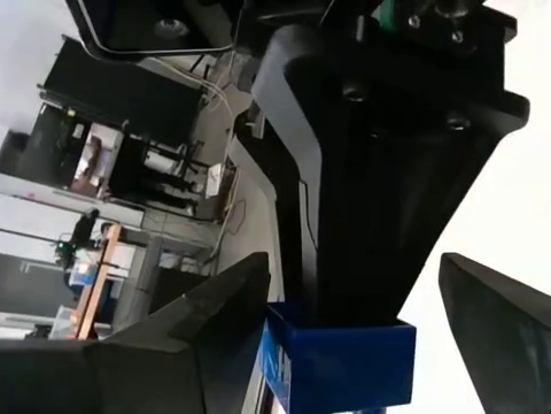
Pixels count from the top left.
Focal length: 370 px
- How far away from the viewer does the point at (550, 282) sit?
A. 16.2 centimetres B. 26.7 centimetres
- B. 26.7 centimetres
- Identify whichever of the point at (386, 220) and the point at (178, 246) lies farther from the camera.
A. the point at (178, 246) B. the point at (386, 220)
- A. the point at (178, 246)
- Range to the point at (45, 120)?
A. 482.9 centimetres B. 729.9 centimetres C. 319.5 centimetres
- C. 319.5 centimetres
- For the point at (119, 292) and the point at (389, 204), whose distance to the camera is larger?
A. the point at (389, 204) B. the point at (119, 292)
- B. the point at (119, 292)
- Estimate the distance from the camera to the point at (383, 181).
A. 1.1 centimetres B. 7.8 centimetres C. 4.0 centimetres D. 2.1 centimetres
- B. 7.8 centimetres
